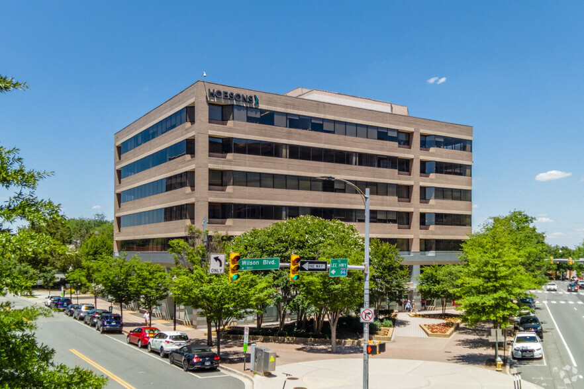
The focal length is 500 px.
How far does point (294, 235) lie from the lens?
39562mm

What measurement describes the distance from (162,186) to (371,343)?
39132mm

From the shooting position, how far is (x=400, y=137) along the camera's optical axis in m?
64.3

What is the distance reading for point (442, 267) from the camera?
2156 inches

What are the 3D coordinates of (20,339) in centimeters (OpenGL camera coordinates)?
(-507, -270, -932)

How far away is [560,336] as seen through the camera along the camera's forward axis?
41656 mm

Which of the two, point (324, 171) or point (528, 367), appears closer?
point (528, 367)

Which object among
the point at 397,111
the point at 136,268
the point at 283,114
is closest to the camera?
the point at 136,268

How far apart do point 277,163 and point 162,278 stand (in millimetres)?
16956

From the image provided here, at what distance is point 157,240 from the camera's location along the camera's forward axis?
56.8m

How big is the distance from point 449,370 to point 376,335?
38.6 feet

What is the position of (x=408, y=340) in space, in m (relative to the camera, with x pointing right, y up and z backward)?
(9.64, -12.05, -41.16)

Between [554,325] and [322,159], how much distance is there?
28.5 metres

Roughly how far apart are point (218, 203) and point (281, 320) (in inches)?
541

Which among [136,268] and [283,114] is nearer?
[136,268]

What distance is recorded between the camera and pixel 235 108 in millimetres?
50156

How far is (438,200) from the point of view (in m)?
66.7

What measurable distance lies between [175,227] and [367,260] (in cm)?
3239

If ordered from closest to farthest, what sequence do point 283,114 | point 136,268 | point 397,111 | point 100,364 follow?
point 100,364 → point 136,268 → point 283,114 → point 397,111

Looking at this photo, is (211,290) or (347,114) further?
(347,114)

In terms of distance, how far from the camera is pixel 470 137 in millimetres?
69812

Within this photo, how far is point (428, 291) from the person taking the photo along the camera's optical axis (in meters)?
54.0

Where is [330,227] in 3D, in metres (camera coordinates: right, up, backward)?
(3.17, -2.78, -41.50)
